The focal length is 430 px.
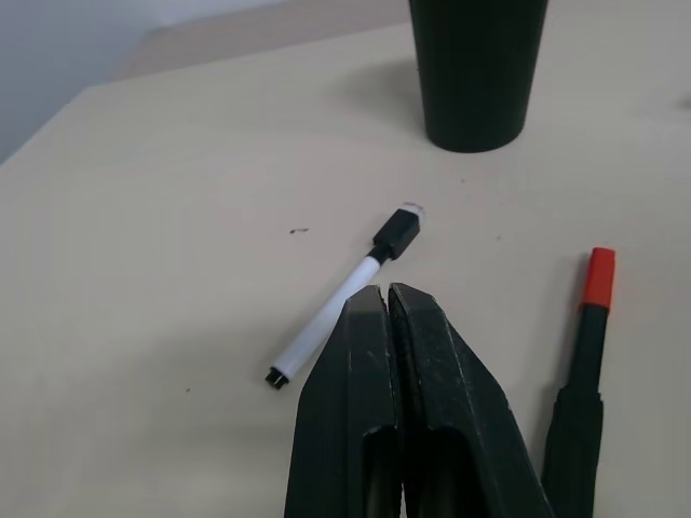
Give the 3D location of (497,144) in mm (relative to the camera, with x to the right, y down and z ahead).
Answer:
(87, -68, 243)

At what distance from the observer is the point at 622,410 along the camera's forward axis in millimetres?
134

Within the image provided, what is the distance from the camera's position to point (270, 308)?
0.623 feet

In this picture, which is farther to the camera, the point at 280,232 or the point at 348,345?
the point at 280,232

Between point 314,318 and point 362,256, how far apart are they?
4.1 cm

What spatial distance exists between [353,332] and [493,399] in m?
0.025

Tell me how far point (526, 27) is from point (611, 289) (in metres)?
0.128

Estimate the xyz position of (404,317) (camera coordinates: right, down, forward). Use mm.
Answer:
(11, 10, 79)

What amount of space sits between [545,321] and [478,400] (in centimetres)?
11.3

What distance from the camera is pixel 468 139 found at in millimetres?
244

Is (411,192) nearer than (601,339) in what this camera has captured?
No

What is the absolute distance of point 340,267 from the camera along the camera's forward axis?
0.198 meters

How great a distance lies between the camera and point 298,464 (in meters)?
0.056

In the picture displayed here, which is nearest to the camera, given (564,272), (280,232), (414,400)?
(414,400)

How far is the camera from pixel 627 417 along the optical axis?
133 millimetres

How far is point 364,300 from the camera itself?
86 millimetres

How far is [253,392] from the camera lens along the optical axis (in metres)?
0.163
